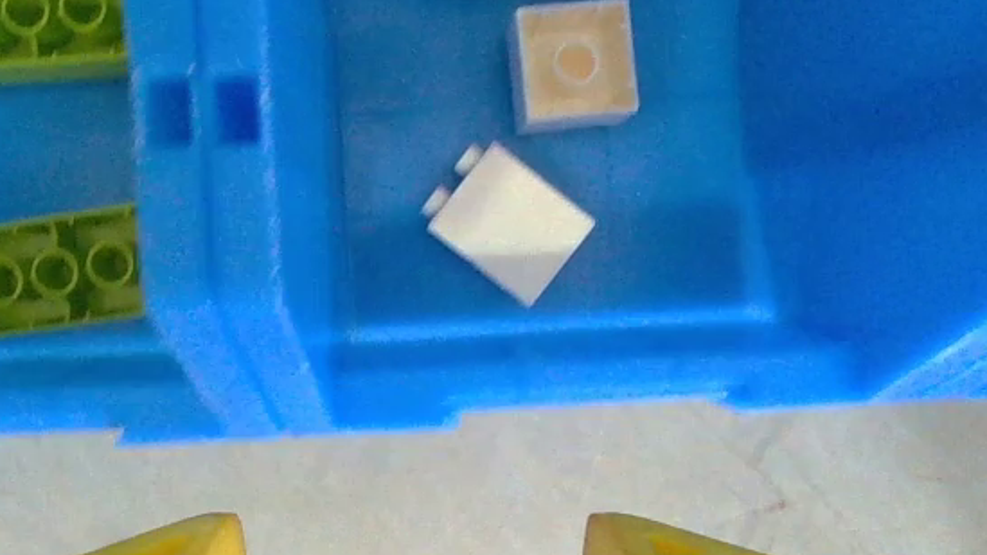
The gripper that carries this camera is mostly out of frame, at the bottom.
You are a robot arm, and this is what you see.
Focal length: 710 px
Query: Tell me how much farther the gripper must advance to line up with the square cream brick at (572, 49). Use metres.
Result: 0.140
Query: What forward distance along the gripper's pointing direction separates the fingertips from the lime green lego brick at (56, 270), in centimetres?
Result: 11.6
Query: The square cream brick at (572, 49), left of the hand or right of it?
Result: right
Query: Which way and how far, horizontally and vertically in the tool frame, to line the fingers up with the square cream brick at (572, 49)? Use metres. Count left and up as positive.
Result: -0.046, +0.045
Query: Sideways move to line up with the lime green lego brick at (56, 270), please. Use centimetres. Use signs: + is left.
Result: +10.2
